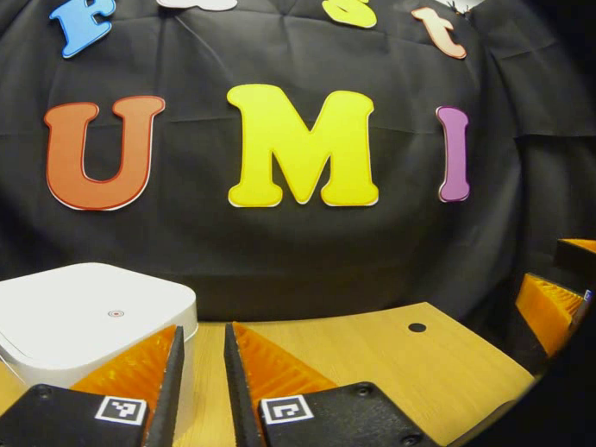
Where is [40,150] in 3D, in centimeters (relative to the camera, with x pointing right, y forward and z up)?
(-52.4, 36.7, 17.8)

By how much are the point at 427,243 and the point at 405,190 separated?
17.8 centimetres

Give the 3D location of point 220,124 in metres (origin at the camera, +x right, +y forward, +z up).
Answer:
(-0.138, 0.476, 0.214)

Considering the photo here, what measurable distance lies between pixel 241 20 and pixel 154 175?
0.457 meters

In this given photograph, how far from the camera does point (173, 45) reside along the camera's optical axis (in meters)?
0.429

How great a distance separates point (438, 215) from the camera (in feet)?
2.221

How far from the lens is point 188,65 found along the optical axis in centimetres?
44.6

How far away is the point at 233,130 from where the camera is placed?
0.485m

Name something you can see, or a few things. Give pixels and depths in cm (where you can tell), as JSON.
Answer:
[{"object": "white desktop bin", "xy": [74, 313]}, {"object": "wooden table", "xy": [393, 369], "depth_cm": 47.1}]

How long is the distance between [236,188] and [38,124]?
0.478 metres

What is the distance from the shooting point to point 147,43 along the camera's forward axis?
0.410m

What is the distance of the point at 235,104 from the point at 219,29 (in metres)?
0.227

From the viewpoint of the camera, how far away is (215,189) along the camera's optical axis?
0.490m

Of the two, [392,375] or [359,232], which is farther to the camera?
[359,232]

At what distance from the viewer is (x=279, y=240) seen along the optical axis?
54.0 centimetres

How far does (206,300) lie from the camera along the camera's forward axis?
1.733ft

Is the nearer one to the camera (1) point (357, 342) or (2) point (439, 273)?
(1) point (357, 342)
